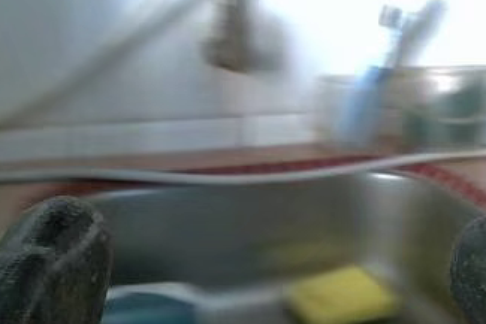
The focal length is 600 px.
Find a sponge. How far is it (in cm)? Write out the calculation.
Position in the image: (338, 296)
Edge pixels: (290, 314), (391, 286)
Apparent span = sqrt((391 - 290)^2 + (314 - 286)^2) = 105 px
Physical span: about 11.7 cm
Depth = focal length * physical span / apparent span = 600 * 11.7 / 105 = 66.9 cm
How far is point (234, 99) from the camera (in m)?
0.678
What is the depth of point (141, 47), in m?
0.629
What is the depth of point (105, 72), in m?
0.628
